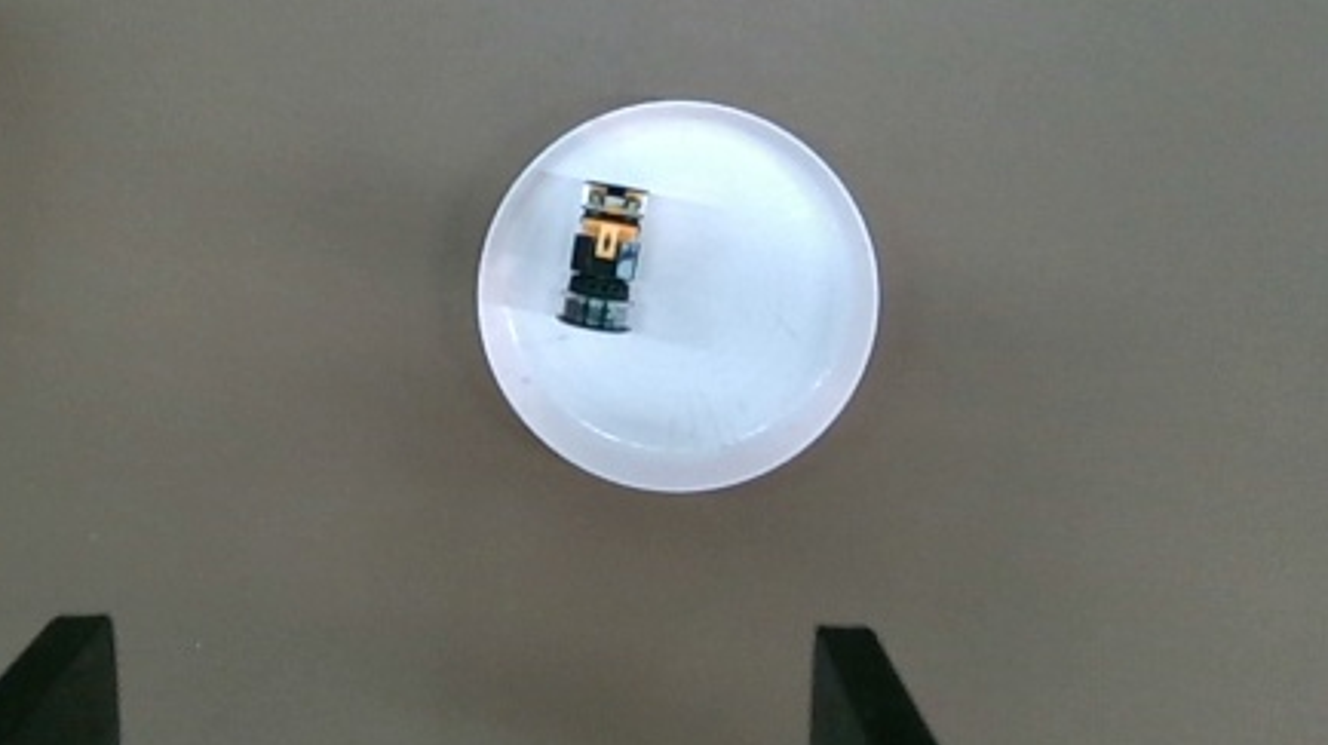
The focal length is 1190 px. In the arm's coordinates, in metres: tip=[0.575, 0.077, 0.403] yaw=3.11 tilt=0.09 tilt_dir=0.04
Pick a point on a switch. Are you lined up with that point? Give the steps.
Switch: pixel (608, 255)
Where the gripper would land: (597, 251)
Error right in the image ~ 0.005 m
Error up in the image ~ -0.002 m
Image right, in the arm's axes = (cos(yaw), sin(yaw)) = (cos(3.11), sin(3.11)) = (-1.000, 0.032)
Image up, in the arm's axes = (-sin(yaw), cos(yaw)) = (-0.032, -1.000)
Move = error right * image right + error up * image up = 0.005 * (-1.000, 0.032) + (-0.002) * (-0.032, -1.000) = (-0.005, 0.002) m
Goal = tip + move = (0.575, 0.077) + (-0.005, 0.002) = (0.570, 0.079) m
Distance to move = sqrt((-0.005)**2 + 0.002**2) = 0.005 m
Lined up (within 0.02 m)? 0.005 < 0.02, so yes
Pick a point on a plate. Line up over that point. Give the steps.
Plate: pixel (746, 372)
Where the gripper would land: (597, 251)
Error right in the image ~ 0.069 m
Error up in the image ~ -0.061 m
Image right, in the arm's axes = (cos(yaw), sin(yaw)) = (cos(3.11), sin(3.11)) = (-1.000, 0.032)
Image up, in the arm's axes = (-sin(yaw), cos(yaw)) = (-0.032, -1.000)
Move = error right * image right + error up * image up = 0.069 * (-1.000, 0.032) + (-0.061) * (-0.032, -1.000) = (-0.067, 0.063) m
Goal = tip + move = (0.575, 0.077) + (-0.067, 0.063) = (0.508, 0.140) m
Distance to move = sqrt((-0.067)**2 + 0.063**2) = 0.092 m
Lined up already (within 0.02 m)? 0.092 >= 0.02, so no
